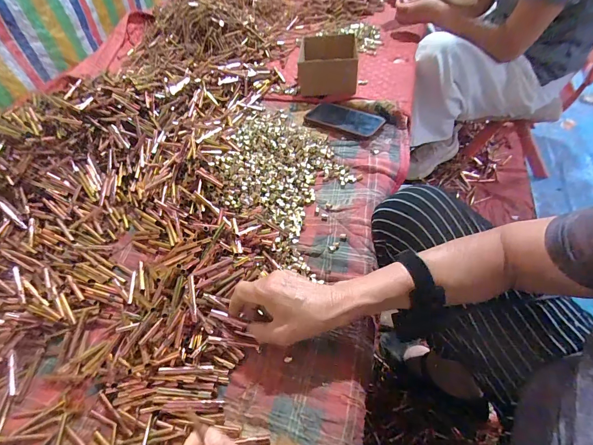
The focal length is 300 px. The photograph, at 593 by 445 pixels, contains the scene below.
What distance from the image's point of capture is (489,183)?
43.57 inches

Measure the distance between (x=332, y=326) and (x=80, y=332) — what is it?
343 millimetres

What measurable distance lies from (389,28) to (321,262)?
2.856 ft

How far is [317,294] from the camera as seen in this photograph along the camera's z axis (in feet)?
1.086

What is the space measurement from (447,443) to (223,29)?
3.479 feet

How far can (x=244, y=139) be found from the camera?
54.7cm

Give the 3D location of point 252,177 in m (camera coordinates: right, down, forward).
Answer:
(-0.071, -0.073, 0.494)

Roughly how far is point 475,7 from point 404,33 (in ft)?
0.910

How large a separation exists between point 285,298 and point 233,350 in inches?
4.34

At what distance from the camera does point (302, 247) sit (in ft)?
1.469

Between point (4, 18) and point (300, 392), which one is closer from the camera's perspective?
point (300, 392)

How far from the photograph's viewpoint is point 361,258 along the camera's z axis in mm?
429

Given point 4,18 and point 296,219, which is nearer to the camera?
point 296,219

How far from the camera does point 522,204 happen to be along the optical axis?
3.443 ft

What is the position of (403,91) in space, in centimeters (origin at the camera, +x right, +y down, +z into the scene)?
(24.2, -29.6, 69.1)

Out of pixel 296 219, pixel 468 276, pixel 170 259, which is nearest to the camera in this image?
pixel 468 276

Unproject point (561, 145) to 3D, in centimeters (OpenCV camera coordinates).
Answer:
(105.1, -30.7, 121.0)

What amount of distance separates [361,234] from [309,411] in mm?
237

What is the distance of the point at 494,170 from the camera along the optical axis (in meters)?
1.143

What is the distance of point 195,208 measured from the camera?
491 millimetres

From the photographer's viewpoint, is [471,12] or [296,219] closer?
[296,219]

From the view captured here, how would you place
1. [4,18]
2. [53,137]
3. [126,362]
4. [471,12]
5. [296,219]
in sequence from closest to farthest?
[126,362], [296,219], [53,137], [4,18], [471,12]

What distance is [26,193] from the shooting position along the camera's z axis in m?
0.528
